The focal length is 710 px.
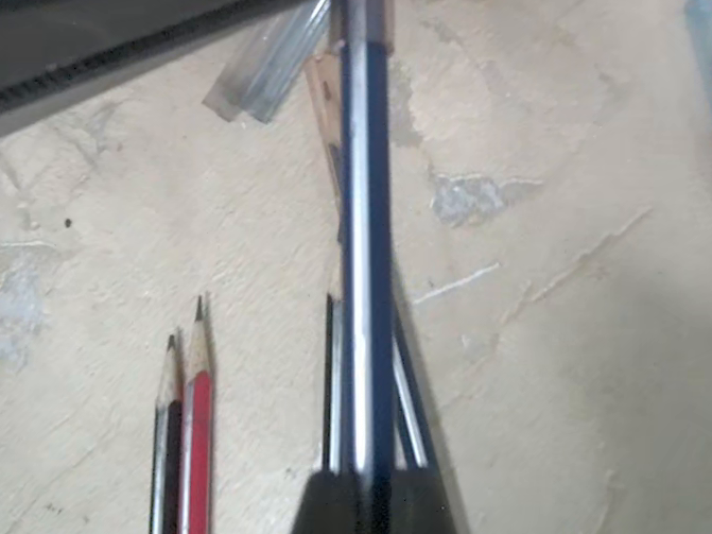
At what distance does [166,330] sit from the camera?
206 mm

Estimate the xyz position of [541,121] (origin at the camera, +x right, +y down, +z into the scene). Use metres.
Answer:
(0.050, -0.037, 0.186)

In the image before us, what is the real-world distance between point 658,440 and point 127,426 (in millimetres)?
134

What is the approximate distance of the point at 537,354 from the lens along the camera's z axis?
7.01 inches

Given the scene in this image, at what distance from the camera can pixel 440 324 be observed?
0.609 ft

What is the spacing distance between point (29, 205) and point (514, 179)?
149 mm

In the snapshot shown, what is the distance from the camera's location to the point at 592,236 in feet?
0.584

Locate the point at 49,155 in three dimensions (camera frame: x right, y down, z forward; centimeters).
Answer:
(-9.7, -3.4, 22.8)

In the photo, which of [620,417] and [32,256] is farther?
[32,256]

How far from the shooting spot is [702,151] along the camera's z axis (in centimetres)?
17.3

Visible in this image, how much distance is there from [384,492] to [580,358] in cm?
9.1

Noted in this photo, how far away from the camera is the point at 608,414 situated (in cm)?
17.2

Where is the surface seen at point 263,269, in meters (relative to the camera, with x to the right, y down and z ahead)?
(-0.025, -0.001, 0.201)

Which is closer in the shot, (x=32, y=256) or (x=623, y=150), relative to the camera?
(x=623, y=150)

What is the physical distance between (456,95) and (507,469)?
0.291 ft

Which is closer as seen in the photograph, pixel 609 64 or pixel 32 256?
pixel 609 64

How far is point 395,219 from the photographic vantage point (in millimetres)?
193

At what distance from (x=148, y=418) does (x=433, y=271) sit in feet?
0.279

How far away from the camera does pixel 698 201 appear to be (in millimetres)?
172

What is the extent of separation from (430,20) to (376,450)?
0.439 ft

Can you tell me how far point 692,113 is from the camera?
0.176 metres
